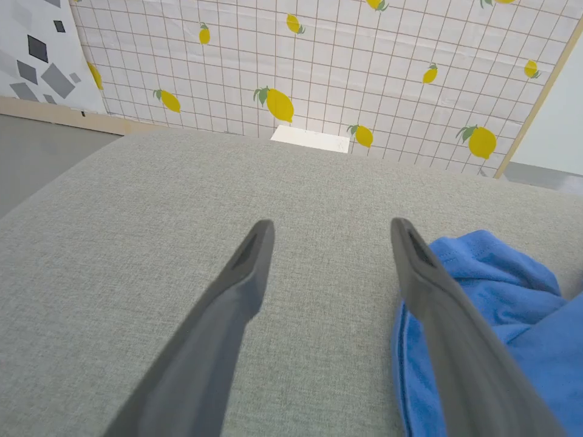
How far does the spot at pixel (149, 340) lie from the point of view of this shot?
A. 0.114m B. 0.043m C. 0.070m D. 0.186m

D

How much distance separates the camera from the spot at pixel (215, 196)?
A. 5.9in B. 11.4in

B

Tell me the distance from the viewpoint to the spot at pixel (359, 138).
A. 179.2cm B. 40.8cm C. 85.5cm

C

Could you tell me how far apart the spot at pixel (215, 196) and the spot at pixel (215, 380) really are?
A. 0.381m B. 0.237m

B

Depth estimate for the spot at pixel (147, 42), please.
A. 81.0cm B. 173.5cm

A

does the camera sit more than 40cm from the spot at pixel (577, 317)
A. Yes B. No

B

